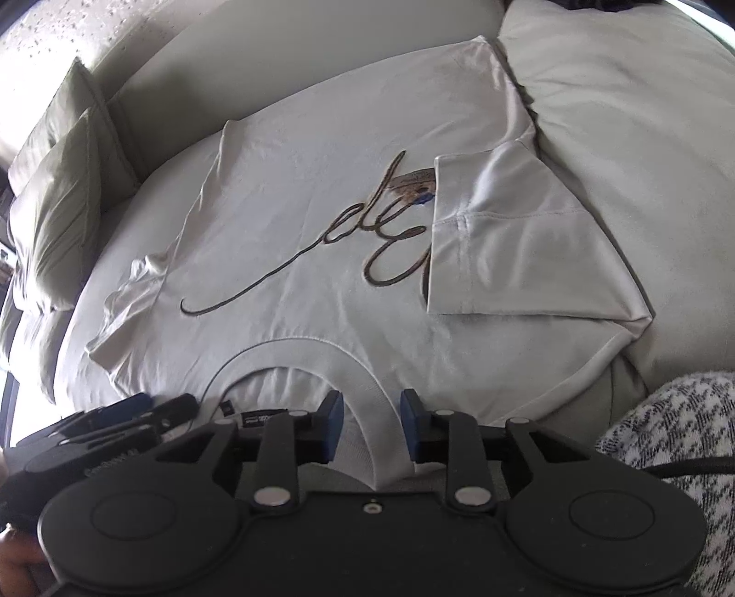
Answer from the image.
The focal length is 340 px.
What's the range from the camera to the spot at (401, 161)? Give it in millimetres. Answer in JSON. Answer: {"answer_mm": 315}
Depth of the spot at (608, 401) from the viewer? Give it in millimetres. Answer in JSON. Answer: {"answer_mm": 151}
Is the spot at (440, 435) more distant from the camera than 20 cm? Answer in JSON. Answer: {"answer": false}
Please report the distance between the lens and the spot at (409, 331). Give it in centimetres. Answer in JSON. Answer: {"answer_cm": 20.9}
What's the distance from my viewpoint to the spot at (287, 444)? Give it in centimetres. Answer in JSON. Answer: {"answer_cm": 7.8}
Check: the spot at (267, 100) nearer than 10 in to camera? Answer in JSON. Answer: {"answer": false}
